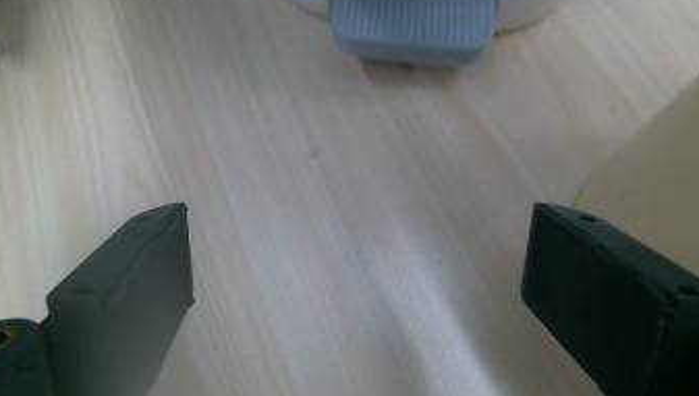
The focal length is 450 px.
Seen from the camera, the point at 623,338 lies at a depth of 3.0 in.
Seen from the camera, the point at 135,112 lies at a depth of 8.1 in.
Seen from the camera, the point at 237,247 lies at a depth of 7.1 in.
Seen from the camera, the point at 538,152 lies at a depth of 7.9 in.
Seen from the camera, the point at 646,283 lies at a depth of 2.8 in.
